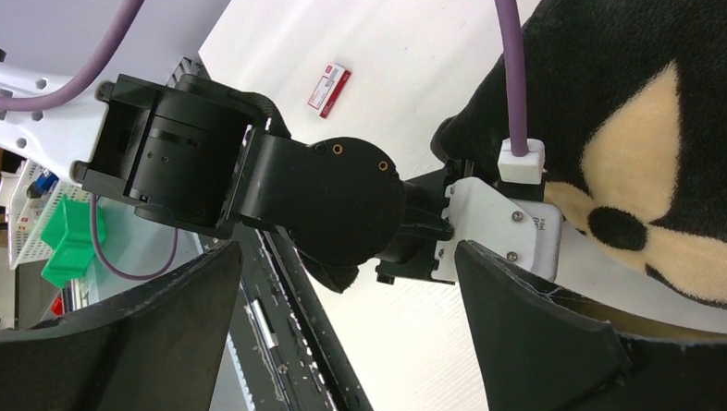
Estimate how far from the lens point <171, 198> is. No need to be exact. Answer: about 20 centimetres
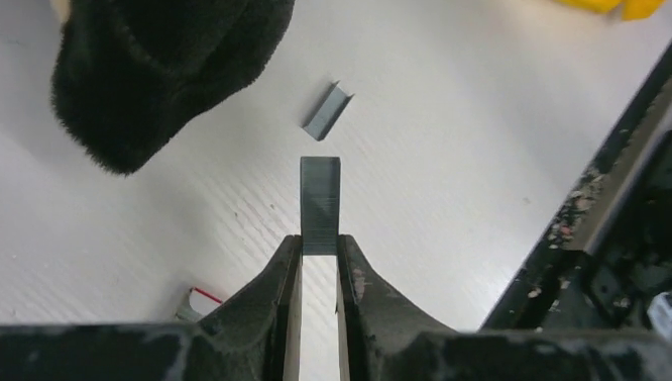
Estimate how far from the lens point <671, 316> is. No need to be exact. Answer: about 39 centimetres
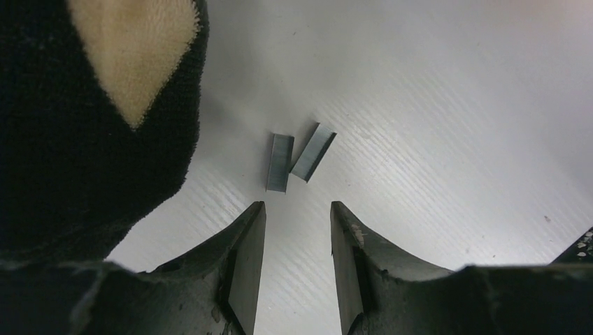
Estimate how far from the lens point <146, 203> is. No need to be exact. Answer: about 12 centimetres
